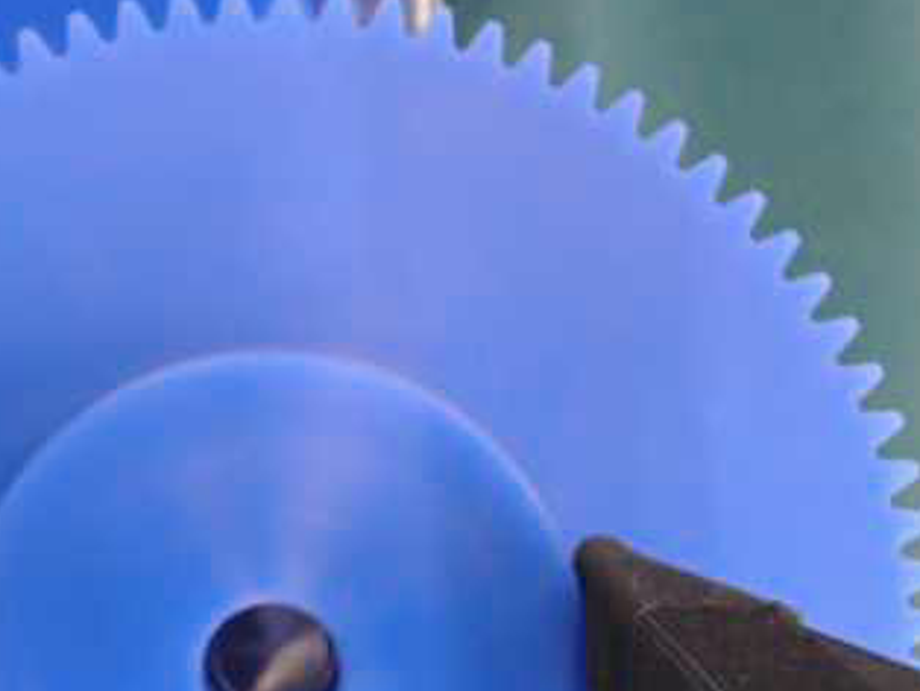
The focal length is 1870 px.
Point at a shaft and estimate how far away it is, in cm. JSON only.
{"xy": [271, 666], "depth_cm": 15.6}
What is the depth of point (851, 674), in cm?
12.4
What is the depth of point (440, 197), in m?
0.16
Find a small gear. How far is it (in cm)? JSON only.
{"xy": [297, 267], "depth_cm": 16.4}
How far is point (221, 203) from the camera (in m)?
0.16
